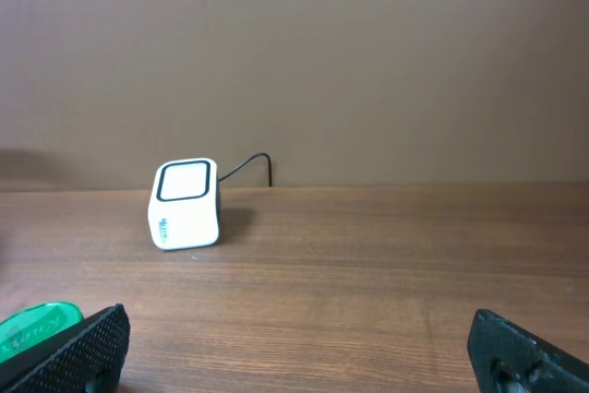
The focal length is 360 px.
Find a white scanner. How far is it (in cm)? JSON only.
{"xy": [184, 201], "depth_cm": 46.7}
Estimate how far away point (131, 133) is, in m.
0.631
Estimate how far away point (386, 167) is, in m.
0.608
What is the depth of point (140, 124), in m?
0.621
